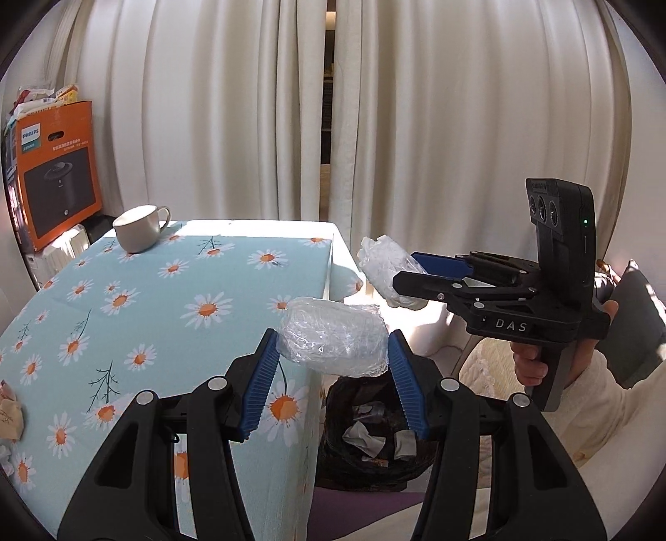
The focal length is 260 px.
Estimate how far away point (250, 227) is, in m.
0.484
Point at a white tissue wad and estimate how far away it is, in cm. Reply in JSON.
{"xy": [382, 258], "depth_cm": 21.6}
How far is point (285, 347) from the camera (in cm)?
11.1
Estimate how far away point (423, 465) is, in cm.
35.2
